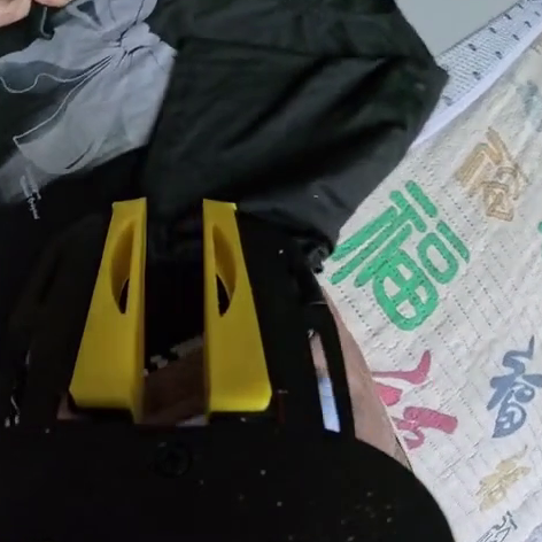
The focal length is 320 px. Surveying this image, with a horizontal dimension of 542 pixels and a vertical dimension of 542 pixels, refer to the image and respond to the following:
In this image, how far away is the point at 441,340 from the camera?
0.298 metres

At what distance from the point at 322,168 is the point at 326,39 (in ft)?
0.479

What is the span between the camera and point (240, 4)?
0.269 meters

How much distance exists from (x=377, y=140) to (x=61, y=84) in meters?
0.319

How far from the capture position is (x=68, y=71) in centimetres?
24.0

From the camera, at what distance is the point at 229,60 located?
0.266 m

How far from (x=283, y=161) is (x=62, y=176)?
20.5 centimetres

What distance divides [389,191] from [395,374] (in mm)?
168

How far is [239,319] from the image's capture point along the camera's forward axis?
7.9 centimetres

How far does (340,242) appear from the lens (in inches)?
11.63

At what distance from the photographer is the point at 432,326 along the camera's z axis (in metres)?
0.297

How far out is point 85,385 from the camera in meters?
0.058

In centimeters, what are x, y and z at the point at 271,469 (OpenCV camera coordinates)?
(0.2, 3.4, 5.2)

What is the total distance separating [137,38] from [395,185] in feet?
0.988

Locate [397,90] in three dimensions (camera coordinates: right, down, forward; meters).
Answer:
(0.136, -0.167, 0.282)

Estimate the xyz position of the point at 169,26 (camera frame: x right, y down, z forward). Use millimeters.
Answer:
(-91, -251, 258)

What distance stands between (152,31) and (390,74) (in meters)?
0.251

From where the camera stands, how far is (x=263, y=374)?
7.0 cm
